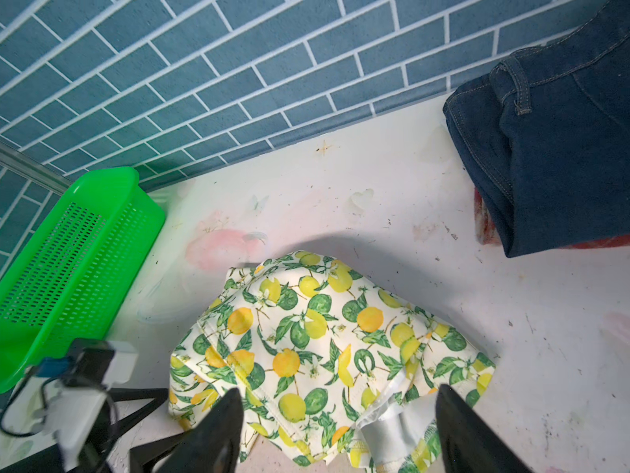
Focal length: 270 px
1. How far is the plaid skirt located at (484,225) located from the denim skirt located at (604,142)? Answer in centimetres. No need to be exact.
11 centimeters
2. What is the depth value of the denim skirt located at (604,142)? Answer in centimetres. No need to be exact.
21 centimeters
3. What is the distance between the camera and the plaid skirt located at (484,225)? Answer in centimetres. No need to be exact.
28 centimeters
